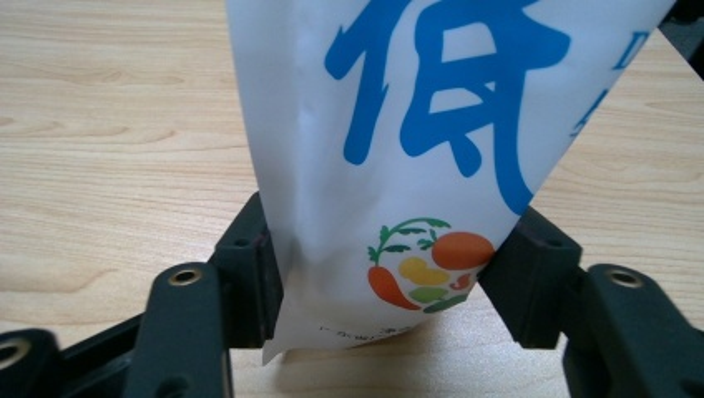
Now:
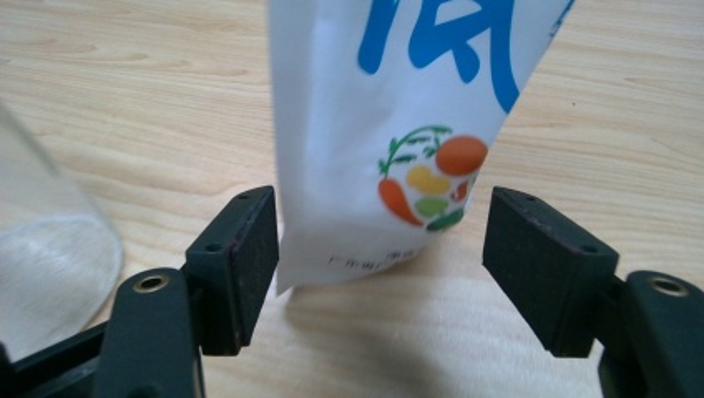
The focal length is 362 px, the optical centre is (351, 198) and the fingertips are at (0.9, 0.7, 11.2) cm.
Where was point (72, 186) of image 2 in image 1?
out of view
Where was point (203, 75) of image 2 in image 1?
[77, 138]
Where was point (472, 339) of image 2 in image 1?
out of view
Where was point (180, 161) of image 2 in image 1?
[38, 252]
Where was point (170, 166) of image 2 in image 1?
[25, 260]
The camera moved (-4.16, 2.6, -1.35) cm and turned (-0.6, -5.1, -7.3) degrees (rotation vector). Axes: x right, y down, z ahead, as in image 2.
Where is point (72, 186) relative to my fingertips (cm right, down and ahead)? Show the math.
Same point in image 1: out of view, so can't triangulate
Depth by eye: about 18.7 cm
Right of the camera: about -14.6 cm
Down from the camera: about -0.6 cm
From the fingertips = (right, down, depth) - fingertips = (-14.6, -0.6, 18.7) - (0.9, 0.7, 11.2) = (-15.5, -1.3, 7.5) cm
If I closed now, would that point be between the fingertips? no
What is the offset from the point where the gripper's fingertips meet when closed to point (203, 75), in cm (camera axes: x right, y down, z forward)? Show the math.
Same point in image 1: (77, 138)
Lens distortion: small
Without the rotation = (77, 138) rotated by (0.6, 5.1, 7.3) degrees = (133, 107)
Shift in x = 133 - 203 = -70 px
Pixels from centre = 133 - 351 = -218 px
Depth = (focal length * move right - pixels from centre * move ahead) / shift = (362 * (-4.16) - (-218) * (-1.35)) / (-70) = (-1505.92 - 294.3) / (-70) = -1800.22 / (-70) = 25.7 cm
Right of the camera = (x - centre x) * depth / focal length = (203 - 351) * 25.7 / 362 = -10.5 cm
Down from the camera = (y - centre y) * depth / focal length = (75 - 198) * 25.7 / 362 = -8.7 cm
From the fingertips = (right, down, depth) - fingertips = (-10.5, -8.7, 25.7) - (0.9, 0.7, 11.2) = (-11.4, -9.4, 14.5) cm
If I closed now, would that point be between the fingertips? no
